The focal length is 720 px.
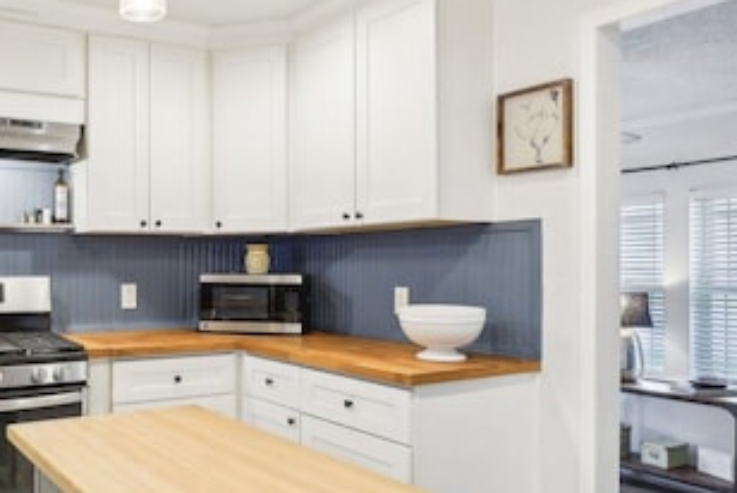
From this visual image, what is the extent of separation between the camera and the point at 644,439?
6.13 metres

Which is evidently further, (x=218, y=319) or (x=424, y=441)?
(x=218, y=319)

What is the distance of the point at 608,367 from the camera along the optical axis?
2.74m

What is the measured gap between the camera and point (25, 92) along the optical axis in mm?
2951

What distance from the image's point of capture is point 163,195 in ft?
11.1

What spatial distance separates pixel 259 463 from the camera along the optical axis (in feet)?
4.60

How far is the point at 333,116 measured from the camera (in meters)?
3.29

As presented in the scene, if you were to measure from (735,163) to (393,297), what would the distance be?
3262 mm

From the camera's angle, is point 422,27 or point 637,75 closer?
point 422,27

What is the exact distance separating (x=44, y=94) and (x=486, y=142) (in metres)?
1.91

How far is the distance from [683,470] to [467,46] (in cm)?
412

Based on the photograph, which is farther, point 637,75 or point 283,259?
point 637,75

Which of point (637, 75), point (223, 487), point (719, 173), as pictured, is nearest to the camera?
point (223, 487)

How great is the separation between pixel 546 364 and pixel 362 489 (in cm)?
170

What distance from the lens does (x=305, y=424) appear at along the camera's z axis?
294cm

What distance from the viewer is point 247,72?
3568 mm

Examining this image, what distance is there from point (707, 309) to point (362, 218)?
372cm

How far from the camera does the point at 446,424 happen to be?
2635 mm

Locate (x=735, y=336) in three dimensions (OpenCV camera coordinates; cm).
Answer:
(250, 65, 576)

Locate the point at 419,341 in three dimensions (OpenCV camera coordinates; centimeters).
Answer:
(18, 37, 291)

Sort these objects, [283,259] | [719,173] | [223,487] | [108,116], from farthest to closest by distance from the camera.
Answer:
[719,173], [283,259], [108,116], [223,487]

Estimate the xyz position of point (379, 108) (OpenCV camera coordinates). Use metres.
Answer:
(0.02, -0.57, 3.09)

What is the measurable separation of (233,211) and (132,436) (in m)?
2.10
